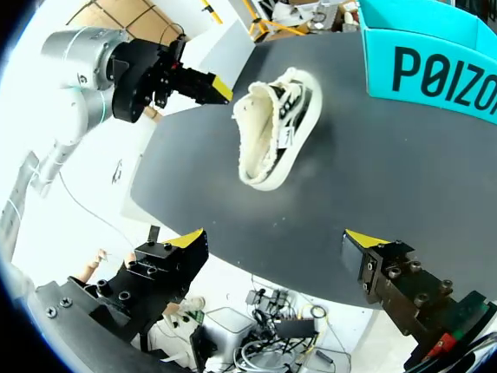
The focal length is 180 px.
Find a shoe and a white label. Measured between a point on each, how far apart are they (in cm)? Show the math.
Shoe: pixel (277, 115), depth ≈ 26.5 cm
White label: pixel (287, 132), depth ≈ 29.3 cm
Difference in the image plane ≈ 2.5 cm
Depth difference = 29.3 - 26.5 = 2.8 cm
Straight-line distance = √(difference in the image plane² + depth difference²) = √(2.5² + 2.8²) = 3.8 cm
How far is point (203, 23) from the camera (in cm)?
132.9
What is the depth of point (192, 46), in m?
0.52
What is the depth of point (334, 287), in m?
0.22
